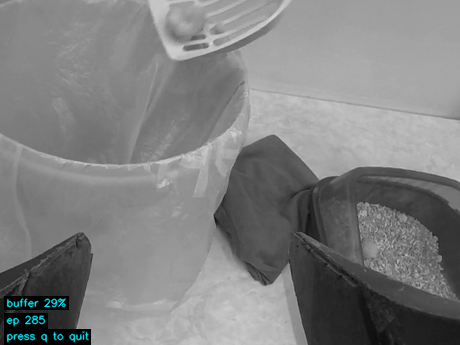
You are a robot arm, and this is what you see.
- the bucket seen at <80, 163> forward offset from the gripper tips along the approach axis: 7 centimeters
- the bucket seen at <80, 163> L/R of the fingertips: Left
